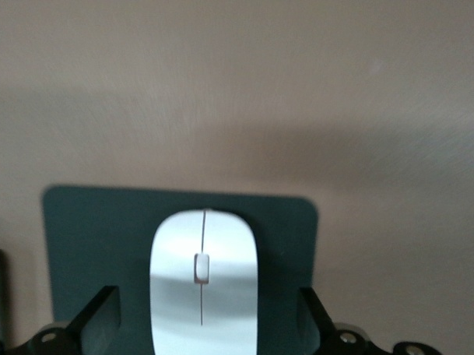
(1) I need to point straight at the mouse located at <202, 292>. How much left/right, how much up/down?
Solution: left 2 mm; up 10 mm
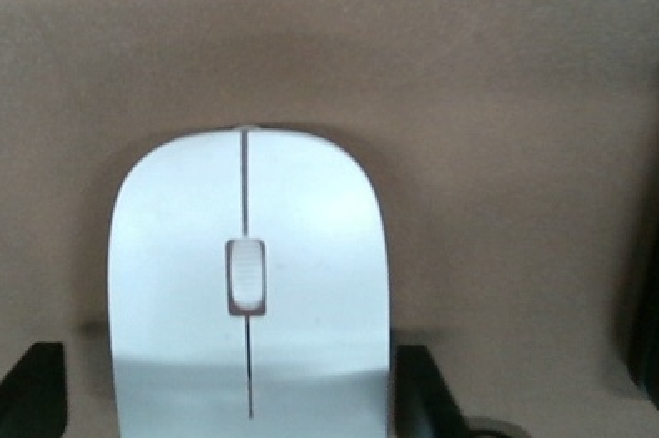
(2) I need to point straight at the mouse located at <246, 328>. How much left/right, how much up/down?
[A] right 6 mm; up 30 mm
[B] right 6 mm; down 30 mm
Solution: A
